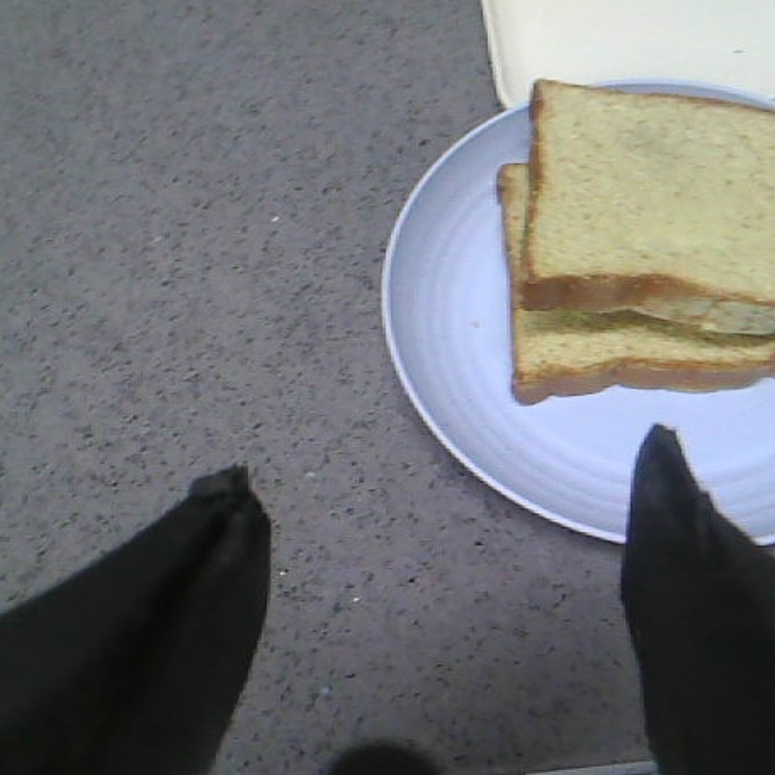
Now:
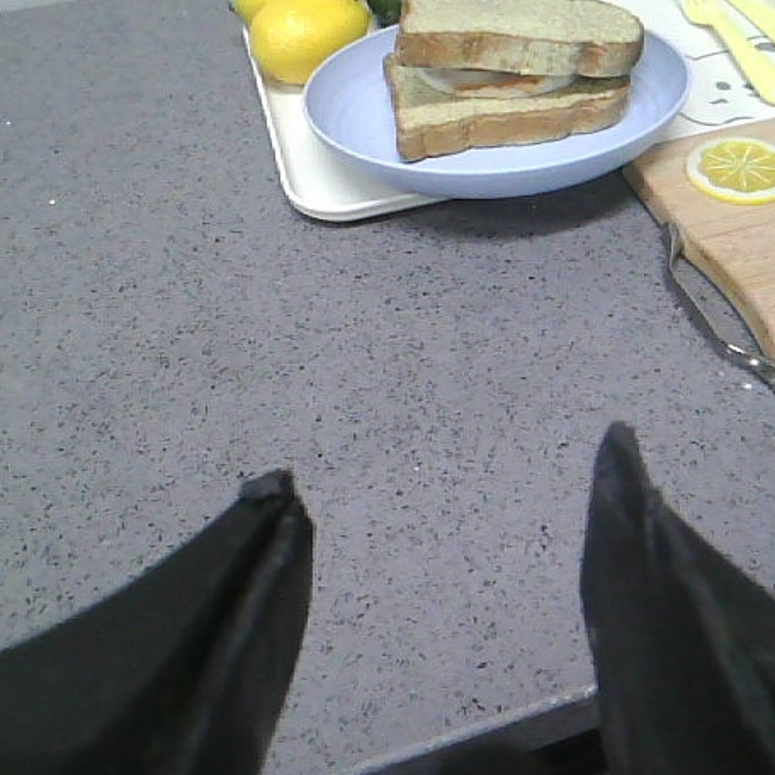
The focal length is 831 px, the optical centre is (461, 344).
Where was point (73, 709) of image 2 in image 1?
on the gripper
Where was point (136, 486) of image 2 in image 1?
[337, 419]
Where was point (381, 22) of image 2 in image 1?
out of view
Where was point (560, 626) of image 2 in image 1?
hidden
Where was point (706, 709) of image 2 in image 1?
on the gripper
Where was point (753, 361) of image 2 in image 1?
out of view
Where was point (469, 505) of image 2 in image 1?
hidden
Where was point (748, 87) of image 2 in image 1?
out of view
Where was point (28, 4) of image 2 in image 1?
out of view
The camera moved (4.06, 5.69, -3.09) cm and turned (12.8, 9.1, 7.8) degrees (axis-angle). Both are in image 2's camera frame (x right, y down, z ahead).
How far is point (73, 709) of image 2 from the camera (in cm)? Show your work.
Match in image 1: it moves with the camera, so can't triangulate
Depth by eye ≈ 6.4 cm
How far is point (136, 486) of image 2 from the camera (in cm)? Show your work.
Match in image 1: (337, 419)
Lens distortion: small
With the camera's turn undone = (337, 419) rotated by (-12.8, -9.1, -7.8) degrees = (213, 647)
Parallax in y = 647 - 486 = 161 px
Pixels from centre = 647 - 344 = 303 px
Depth = (focal length × move down - pixels from centre × move ahead) / parallax = (831 × 5.69 - 303 × (-3.09)) / 161 = (4728.39 - (-936.27)) / 161 = 5664.66 / 161 = 35.2 cm
